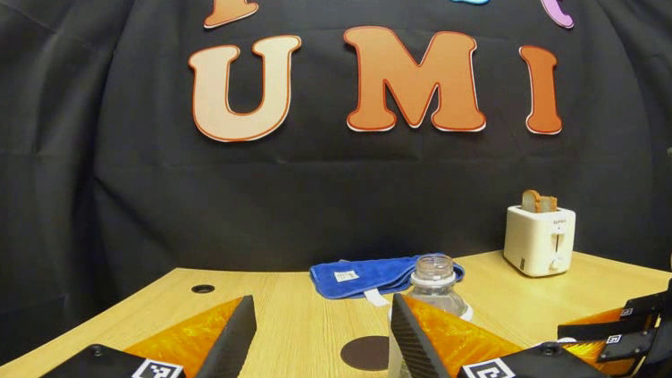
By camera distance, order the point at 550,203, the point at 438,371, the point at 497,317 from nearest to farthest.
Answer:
the point at 438,371 → the point at 497,317 → the point at 550,203

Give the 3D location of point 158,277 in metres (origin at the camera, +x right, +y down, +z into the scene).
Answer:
(-0.509, 0.300, 0.679)

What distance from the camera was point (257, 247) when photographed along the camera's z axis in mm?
676

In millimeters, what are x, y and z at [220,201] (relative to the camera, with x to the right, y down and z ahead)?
(-284, 37, 663)

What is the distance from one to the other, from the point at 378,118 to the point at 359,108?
0.164 ft

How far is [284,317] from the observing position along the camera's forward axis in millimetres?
447

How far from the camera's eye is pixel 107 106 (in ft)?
2.031

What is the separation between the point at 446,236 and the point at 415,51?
0.537 m

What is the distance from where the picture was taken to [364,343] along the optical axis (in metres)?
0.356

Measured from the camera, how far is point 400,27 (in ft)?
2.036

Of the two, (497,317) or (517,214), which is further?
(517,214)

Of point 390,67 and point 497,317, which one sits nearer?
point 497,317

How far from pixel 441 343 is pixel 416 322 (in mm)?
20

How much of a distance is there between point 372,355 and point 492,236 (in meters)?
0.549

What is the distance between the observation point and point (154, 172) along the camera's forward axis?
2.128 feet

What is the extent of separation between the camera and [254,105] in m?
0.647

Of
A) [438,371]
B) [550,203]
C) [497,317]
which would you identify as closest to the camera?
[438,371]

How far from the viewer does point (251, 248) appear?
0.677 metres

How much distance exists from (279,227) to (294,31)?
0.573 m

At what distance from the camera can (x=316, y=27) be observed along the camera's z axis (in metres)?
0.634

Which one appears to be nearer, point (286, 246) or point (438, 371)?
point (438, 371)

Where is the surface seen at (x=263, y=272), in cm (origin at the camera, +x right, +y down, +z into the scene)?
(-18.3, 24.3, 68.5)

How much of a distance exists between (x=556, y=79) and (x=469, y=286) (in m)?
0.727
